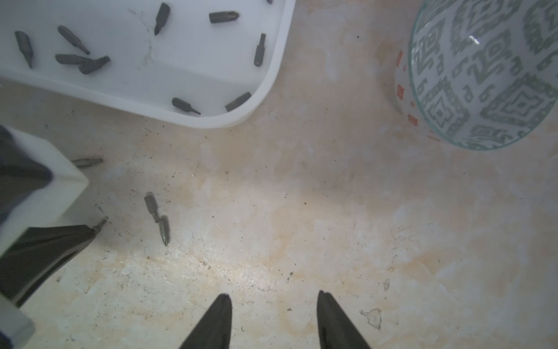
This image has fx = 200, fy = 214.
### What move in the plane at right angles to the fingers makes the tool tip face the grey-green patterned bowl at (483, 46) head-on?
right: 177 mm, up: 110 mm

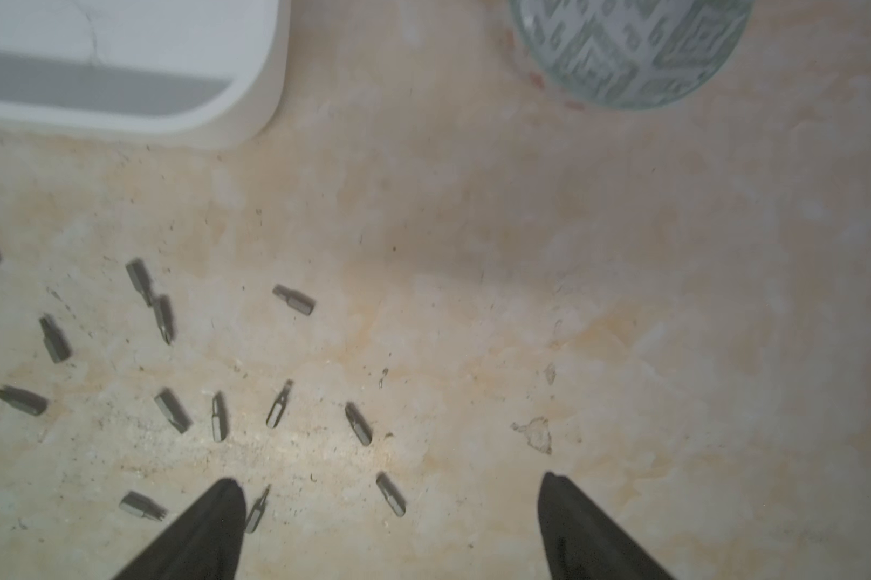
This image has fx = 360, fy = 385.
### What move in the plane at right angles to the fingers makes the tool tip face the grey-green patterned bowl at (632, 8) head-on?
right: 131 mm, up: 120 mm

